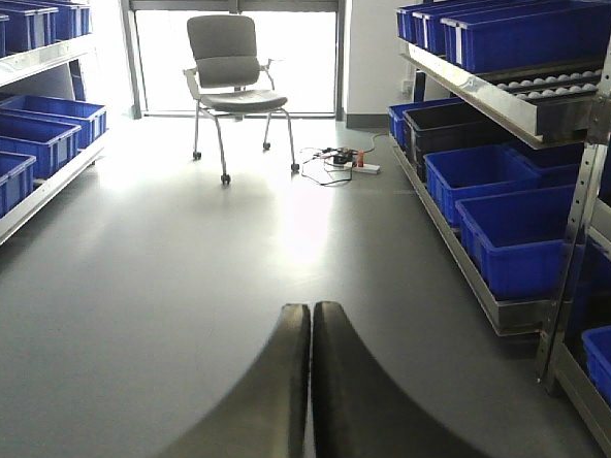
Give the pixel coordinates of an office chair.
x=229, y=66

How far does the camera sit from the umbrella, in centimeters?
I can't see the umbrella here.

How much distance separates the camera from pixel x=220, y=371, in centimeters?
~151 centimeters

